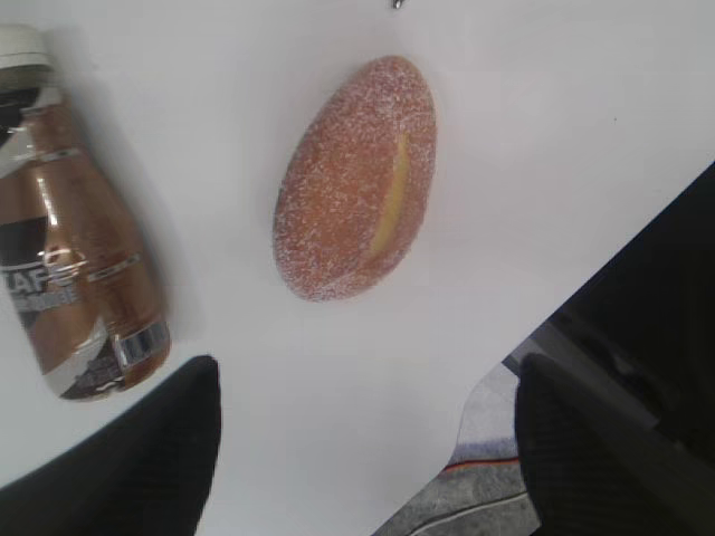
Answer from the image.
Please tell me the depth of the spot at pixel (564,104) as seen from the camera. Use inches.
10.3 in
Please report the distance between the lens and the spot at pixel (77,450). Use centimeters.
8.2 cm
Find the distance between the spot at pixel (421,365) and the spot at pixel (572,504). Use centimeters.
21.5 cm
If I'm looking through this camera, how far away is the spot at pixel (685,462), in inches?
3.1 in
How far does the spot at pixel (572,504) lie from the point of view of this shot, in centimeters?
9.3 cm
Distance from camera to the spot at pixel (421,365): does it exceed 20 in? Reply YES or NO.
NO
